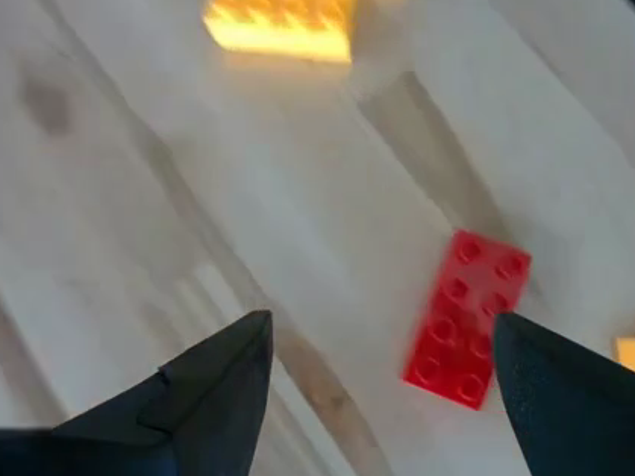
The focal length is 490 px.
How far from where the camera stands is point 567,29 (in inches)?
8.80

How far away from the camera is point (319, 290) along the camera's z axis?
8.33 inches

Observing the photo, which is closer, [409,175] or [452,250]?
[452,250]

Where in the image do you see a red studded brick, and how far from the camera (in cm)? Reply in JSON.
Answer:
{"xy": [467, 319], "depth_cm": 18.8}

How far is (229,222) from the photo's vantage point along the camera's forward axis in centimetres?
22.2

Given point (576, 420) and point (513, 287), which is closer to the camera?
point (576, 420)

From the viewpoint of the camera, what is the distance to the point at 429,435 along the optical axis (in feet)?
0.64

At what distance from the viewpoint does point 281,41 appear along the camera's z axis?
0.23 meters

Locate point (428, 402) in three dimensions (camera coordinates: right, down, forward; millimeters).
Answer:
(46, 68, 198)

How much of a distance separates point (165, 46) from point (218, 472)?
0.720ft

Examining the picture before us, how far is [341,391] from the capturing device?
0.665 ft

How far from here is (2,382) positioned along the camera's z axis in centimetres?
21.8

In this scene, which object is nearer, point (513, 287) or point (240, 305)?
point (513, 287)

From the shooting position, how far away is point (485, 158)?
215 mm

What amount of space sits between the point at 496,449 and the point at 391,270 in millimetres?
84

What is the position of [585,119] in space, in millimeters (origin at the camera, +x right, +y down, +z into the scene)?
(121, -54, 214)

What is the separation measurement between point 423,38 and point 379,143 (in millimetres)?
56

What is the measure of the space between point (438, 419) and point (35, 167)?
0.702 feet
